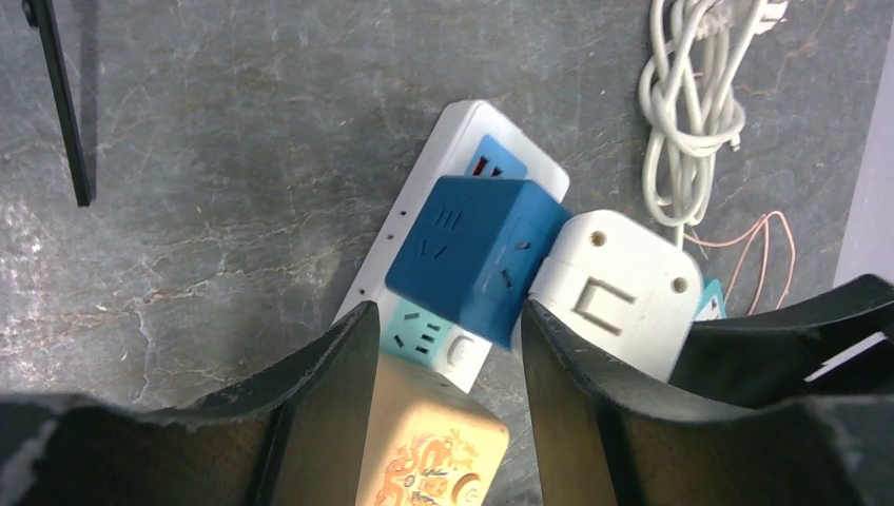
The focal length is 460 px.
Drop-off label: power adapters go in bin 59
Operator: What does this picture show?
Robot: A black gripper is over a power strip with a blue cube-shaped adapter and a white block beside it, on a grey, cracked-looking surface with a coiled white cable and a box with an orange design nearby.
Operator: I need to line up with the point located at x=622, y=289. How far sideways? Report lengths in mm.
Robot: 61 mm to the right.
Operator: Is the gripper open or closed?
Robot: The gripper is open.
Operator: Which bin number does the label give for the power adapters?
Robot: Bin 59
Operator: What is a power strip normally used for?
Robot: It is used to plug several electrical devices into one power supply.
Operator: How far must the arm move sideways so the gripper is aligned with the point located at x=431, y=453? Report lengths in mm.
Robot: 6 mm to the left.
